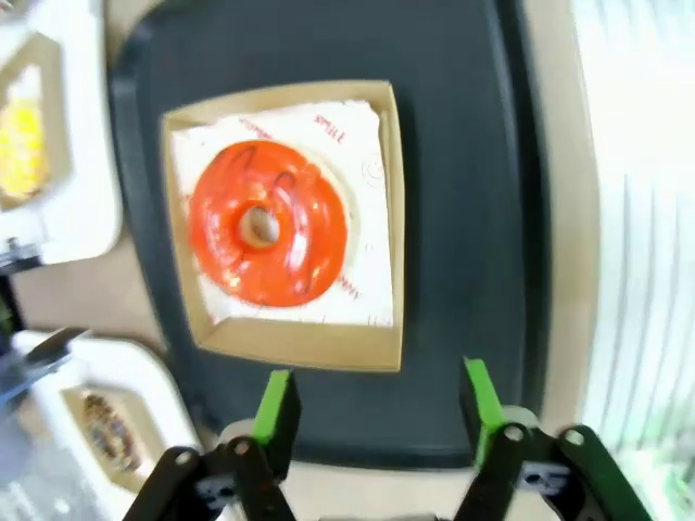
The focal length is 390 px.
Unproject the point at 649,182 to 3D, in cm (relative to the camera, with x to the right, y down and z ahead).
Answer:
(17.6, -4.9, 17.8)

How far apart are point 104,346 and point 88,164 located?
15.3 cm

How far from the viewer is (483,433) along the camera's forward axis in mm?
97

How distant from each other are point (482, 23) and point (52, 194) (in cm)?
36.4

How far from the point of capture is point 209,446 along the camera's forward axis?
31.4 centimetres

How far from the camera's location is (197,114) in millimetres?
200

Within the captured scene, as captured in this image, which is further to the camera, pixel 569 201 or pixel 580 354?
pixel 580 354

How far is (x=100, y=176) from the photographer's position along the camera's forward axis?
25.9 cm

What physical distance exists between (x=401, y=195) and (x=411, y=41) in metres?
0.08

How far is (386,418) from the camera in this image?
25.4 centimetres

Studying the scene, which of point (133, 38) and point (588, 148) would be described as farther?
point (133, 38)

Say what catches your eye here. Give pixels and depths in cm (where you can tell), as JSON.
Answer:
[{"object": "glossy red-iced ring donut", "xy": [268, 223]}, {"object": "large black plastic tray", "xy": [456, 217], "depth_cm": 20.4}]

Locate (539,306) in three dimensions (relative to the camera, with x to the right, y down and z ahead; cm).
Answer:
(10.7, 2.2, 20.1)

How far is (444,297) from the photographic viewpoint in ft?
0.72

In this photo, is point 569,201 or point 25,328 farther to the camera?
point 25,328

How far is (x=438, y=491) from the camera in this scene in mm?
262

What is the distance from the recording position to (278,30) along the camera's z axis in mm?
198
